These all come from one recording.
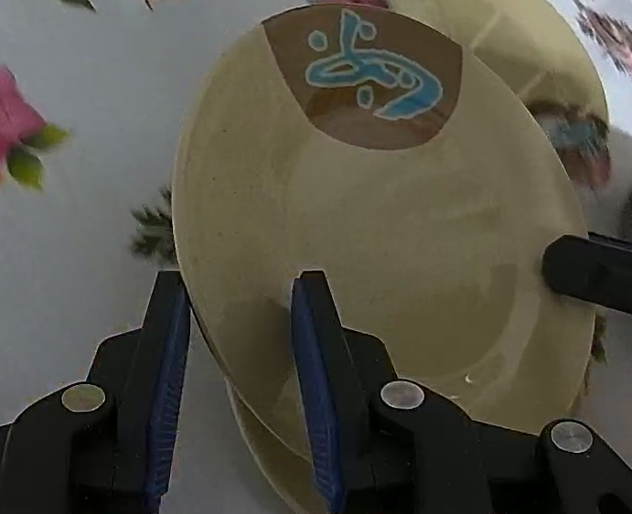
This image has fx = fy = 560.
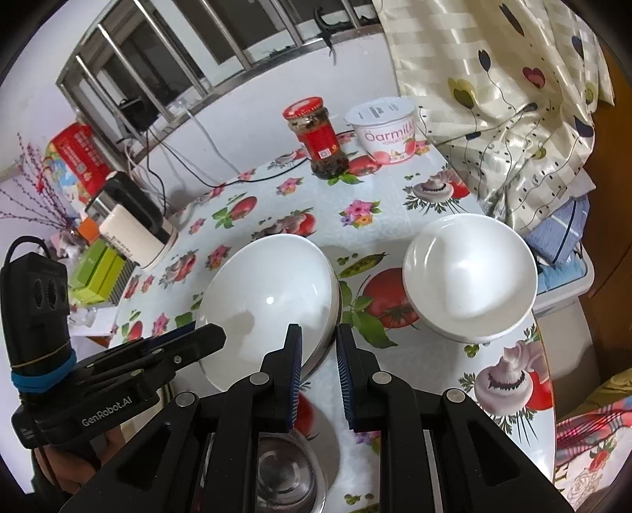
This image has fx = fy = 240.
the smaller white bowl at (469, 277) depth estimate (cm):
18.9
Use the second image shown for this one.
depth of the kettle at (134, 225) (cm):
43.1
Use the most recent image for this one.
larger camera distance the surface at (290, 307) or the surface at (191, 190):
surface at (191, 190)
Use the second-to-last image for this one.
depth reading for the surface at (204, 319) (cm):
11.6
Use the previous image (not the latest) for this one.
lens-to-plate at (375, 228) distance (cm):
16.0
